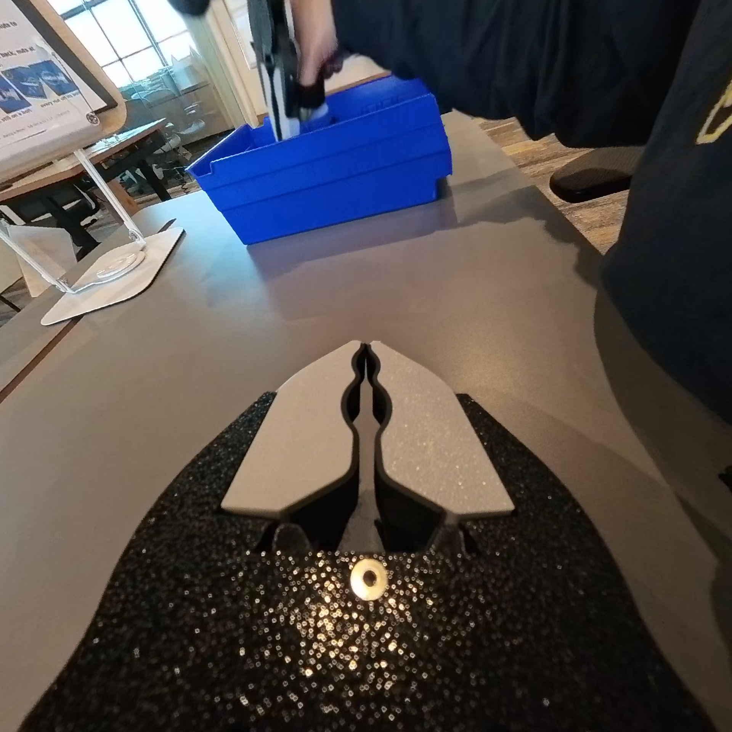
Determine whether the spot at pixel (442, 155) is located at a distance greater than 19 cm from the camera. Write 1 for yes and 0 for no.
1

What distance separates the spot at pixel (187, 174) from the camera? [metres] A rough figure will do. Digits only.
4.27

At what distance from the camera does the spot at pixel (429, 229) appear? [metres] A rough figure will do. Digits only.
0.33

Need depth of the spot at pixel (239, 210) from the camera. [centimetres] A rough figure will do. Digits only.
39

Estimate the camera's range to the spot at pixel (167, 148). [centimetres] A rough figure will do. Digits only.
410

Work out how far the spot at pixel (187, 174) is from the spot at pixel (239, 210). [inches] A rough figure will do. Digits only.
203

